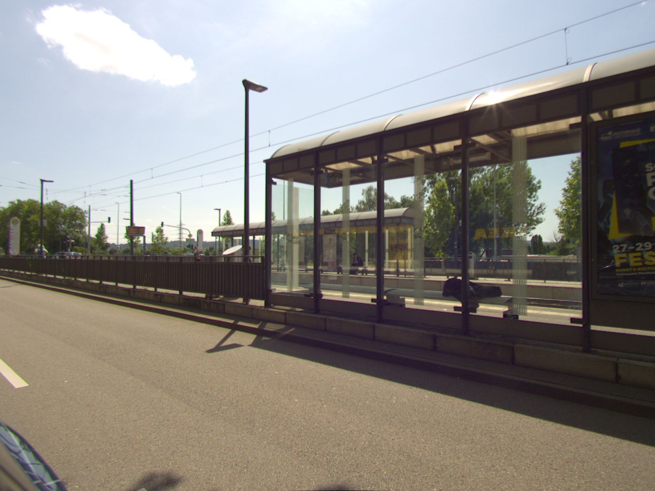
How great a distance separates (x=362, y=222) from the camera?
2029 centimetres

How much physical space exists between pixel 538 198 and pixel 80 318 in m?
9.70

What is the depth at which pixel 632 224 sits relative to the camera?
3.96 meters

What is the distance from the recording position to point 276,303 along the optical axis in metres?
7.78

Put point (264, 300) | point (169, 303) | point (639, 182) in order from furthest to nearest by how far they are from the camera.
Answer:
point (169, 303) > point (264, 300) > point (639, 182)

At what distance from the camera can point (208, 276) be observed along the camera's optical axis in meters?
9.39

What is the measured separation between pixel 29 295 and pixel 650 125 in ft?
59.7

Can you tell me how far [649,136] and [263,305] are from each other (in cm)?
680

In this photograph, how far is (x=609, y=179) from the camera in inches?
163

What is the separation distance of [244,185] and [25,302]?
30.2ft

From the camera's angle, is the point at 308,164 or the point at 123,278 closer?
the point at 308,164

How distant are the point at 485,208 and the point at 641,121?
2021 inches

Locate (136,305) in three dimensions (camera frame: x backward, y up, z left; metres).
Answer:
(-10.83, -1.53, 4.95)

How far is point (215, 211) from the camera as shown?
32.4m

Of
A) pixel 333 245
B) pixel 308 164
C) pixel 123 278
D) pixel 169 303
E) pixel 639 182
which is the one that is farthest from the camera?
pixel 333 245

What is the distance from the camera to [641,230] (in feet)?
12.9

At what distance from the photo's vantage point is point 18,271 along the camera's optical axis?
76.0 ft

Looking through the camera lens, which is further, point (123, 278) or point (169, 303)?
point (123, 278)

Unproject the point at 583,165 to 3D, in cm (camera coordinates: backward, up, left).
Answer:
(-437, 85, -280)

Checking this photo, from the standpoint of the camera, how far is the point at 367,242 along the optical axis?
22.4 m

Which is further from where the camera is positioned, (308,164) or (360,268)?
(360,268)

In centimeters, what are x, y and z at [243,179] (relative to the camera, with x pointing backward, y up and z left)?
(-868, 136, 176)

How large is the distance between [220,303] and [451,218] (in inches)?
1321
